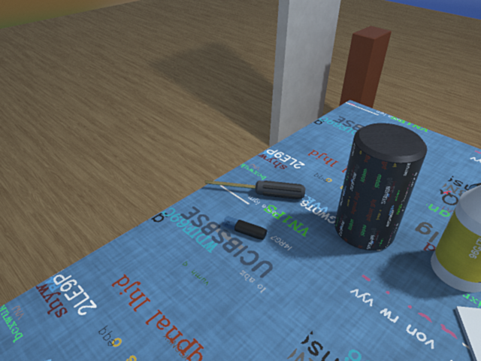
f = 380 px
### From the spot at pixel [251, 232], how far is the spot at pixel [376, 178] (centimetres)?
14 cm.

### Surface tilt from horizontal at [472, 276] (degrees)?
90°.

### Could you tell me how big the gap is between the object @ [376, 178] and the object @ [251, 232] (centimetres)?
8 cm.

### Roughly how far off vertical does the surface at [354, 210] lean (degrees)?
0°.

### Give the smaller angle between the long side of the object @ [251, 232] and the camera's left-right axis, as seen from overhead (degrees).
25°.

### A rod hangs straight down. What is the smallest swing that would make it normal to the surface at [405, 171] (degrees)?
90°.

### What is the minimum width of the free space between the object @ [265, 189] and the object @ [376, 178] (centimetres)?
5 cm.

